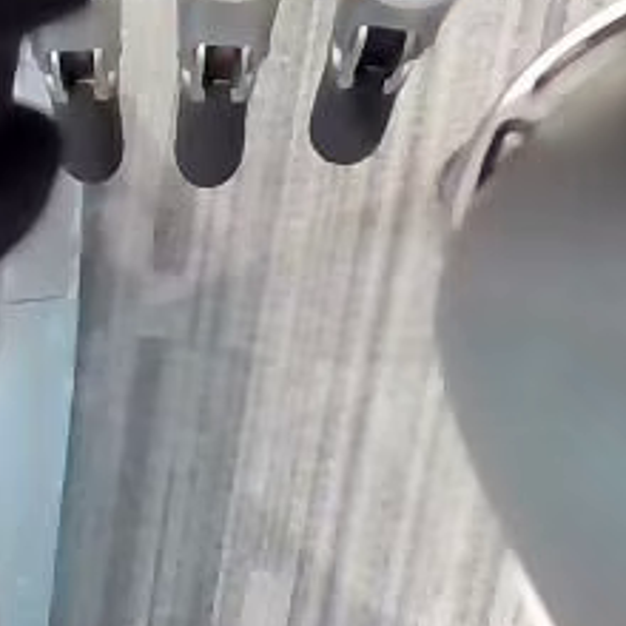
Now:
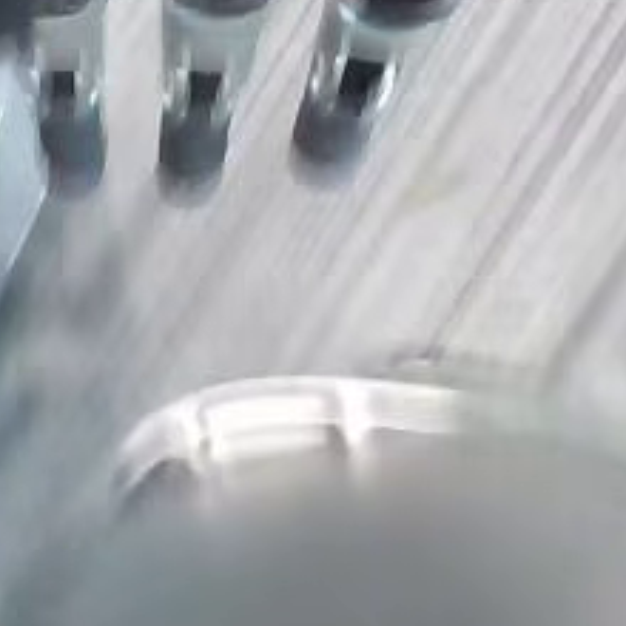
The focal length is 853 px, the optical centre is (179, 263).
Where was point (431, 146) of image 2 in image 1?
out of view
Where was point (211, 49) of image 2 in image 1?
moved
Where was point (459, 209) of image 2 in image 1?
out of view
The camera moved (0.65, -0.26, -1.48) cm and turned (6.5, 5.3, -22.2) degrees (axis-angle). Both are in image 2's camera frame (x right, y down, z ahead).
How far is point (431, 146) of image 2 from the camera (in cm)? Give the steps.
Same point in image 1: out of view, so can't triangulate
Depth by eye ≈ 59.7 cm
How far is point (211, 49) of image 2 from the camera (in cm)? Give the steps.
Same point in image 1: it moved, so can't triangulate
Depth by eye ≈ 16.3 cm
